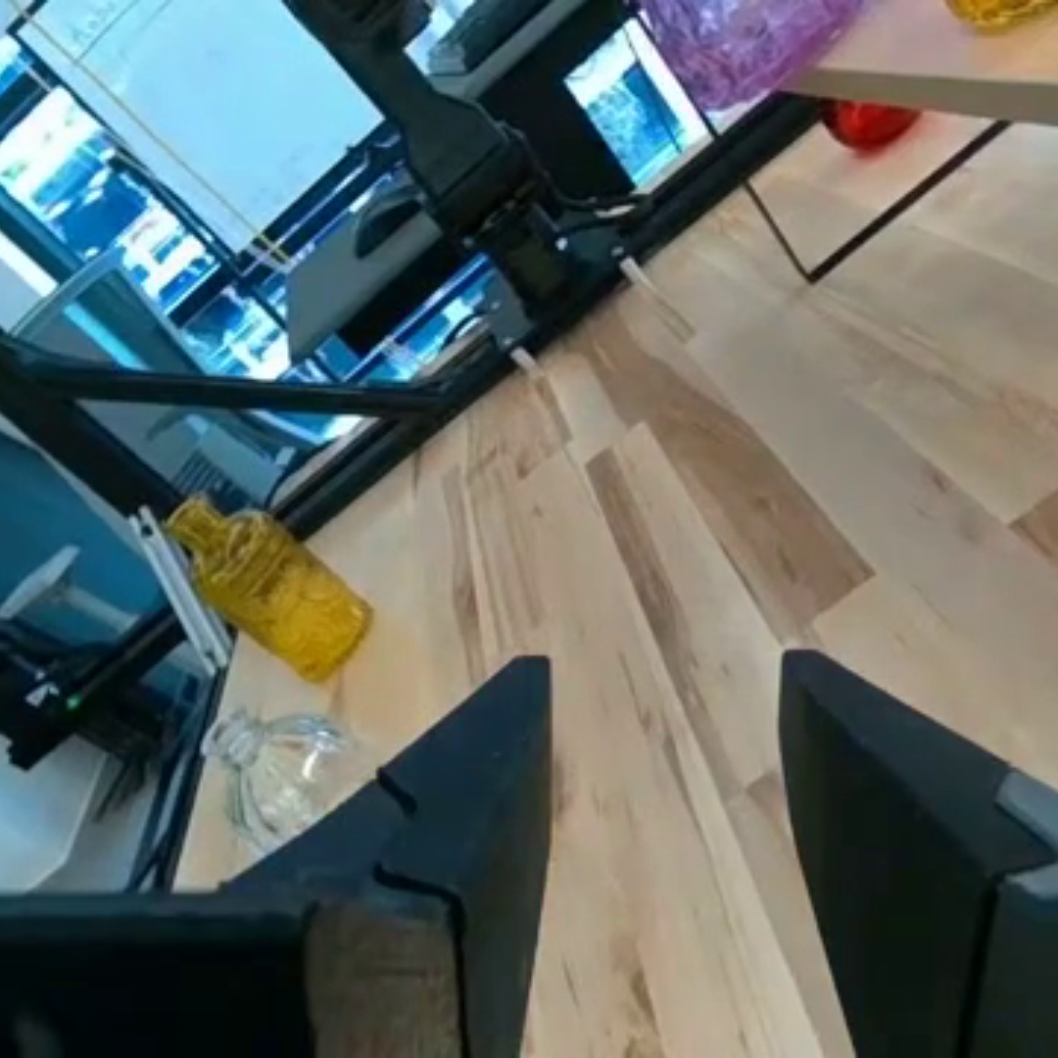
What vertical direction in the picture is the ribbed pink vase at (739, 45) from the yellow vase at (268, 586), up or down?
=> Up
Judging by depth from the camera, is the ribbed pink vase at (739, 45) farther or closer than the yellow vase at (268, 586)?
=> Closer
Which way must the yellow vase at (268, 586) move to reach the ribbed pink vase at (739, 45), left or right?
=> Right
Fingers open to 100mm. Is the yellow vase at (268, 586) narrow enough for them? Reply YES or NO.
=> YES
